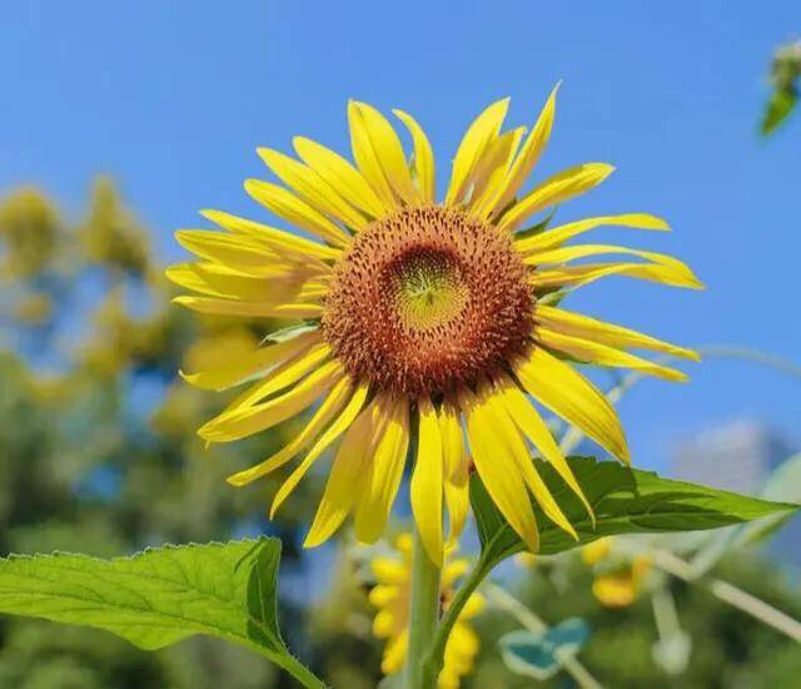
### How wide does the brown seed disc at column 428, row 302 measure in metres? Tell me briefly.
I'd say 0.066 m.

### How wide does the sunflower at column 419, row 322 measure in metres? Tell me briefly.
I'd say 0.163 m.

